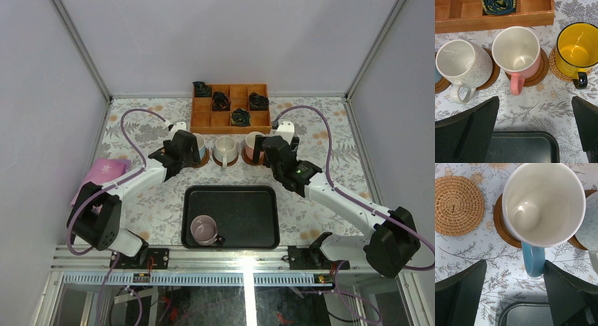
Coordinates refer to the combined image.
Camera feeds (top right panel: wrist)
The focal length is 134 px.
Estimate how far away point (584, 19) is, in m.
0.345
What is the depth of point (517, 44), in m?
0.270
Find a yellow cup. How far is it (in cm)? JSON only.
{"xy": [580, 46], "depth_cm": 31.0}
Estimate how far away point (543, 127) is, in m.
0.301
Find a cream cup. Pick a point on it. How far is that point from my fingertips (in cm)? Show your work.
Where the fingertips would meet: at (535, 99), depth ≈ 14.9 cm
Cream cup: at (460, 64), depth ≈ 30.5 cm
Ahead = object depth - fingertip depth = 30.5 - 14.9 = 15.6 cm
Right of the fingertips ≈ -17.5 cm
Down from the fingertips ≈ -6.1 cm
Straight-line distance = √(ahead² + right² + down²) = √(15.6² + (-17.5)² + (-6.1)²) = 24.2 cm
